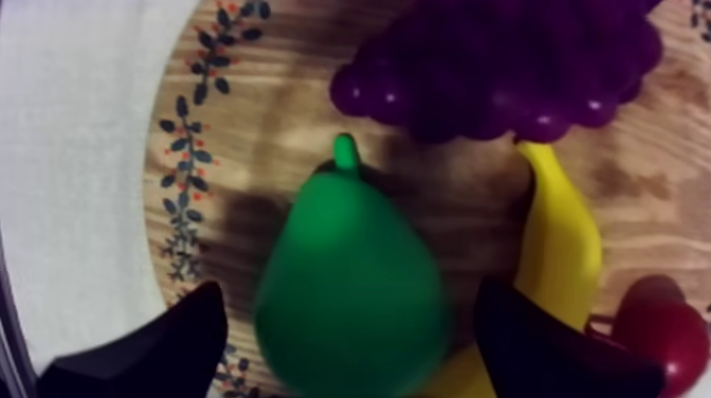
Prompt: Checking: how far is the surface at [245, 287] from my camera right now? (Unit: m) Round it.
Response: 0.16

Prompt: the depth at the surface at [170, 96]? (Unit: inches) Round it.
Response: 6

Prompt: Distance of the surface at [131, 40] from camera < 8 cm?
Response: No

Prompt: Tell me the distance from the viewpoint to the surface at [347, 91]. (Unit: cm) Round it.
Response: 13

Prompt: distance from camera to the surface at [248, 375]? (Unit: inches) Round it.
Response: 7

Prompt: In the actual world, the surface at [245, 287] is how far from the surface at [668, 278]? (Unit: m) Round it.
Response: 0.19

